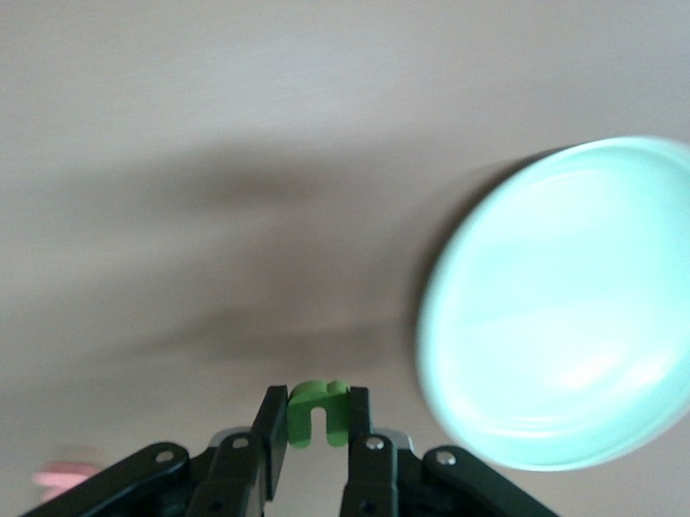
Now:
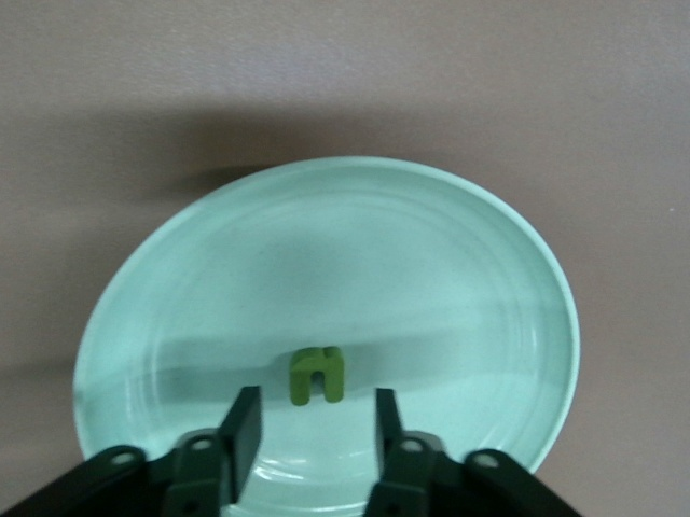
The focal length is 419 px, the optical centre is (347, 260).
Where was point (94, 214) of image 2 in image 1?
[420, 205]
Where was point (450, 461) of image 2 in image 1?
on the gripper
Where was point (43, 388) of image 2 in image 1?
[378, 340]
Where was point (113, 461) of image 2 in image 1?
on the gripper
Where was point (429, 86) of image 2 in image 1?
[632, 83]
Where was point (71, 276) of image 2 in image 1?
[403, 252]
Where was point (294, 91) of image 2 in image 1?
[547, 100]
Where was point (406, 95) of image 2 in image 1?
[618, 91]
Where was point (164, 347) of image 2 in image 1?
[472, 293]
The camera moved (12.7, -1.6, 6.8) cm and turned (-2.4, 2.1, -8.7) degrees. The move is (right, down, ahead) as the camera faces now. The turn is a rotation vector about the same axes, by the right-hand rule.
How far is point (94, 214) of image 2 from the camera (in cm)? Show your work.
Match in image 1: (420, 205)
Lens distortion: small
Without the rotation = (420, 205) rotated by (2.4, -2.1, 8.7) degrees = (413, 198)
Parallax in x = 413 − 94 = 319 px
Pixels from centre = 413 − 347 = 66 px
Depth = (focal length × move right − pixels from centre × move ahead) ÷ parallax = (419 × 12.7 − 66 × 6.8) ÷ 319 = (5321.3 − 448.8) ÷ 319 = 4872.5 ÷ 319 = 15.3 cm
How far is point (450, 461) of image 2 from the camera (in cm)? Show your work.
Match in image 1: it moves with the camera, so can't triangulate
Depth ≈ 11.6 cm
